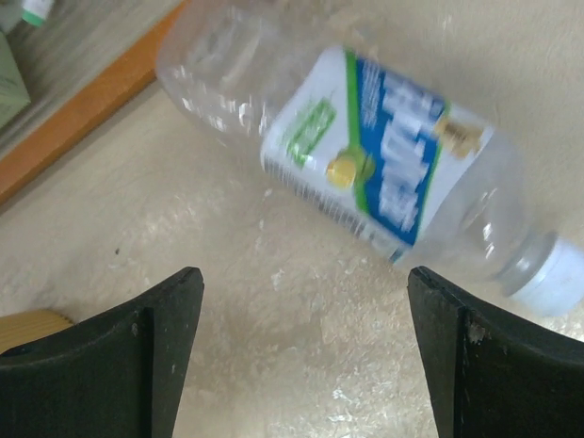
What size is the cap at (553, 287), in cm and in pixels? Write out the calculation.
Actual size ≈ 3.5 cm
Edge pixels: (534, 312), (583, 251)
Size in pixels = √((583 - 534)² + (312 - 251)²) = 78 px
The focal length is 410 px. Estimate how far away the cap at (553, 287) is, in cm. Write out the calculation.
Distance = focal length · actual size / size in pixels = 410 · 3.5 / 78 = 18.4 cm
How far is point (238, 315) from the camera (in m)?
0.254
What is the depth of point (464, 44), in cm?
19.5
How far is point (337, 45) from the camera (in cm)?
21.4
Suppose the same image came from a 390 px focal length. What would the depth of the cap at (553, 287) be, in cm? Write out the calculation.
Distance = focal length · actual size / size in pixels = 390 · 3.5 / 78 = 17.5 cm
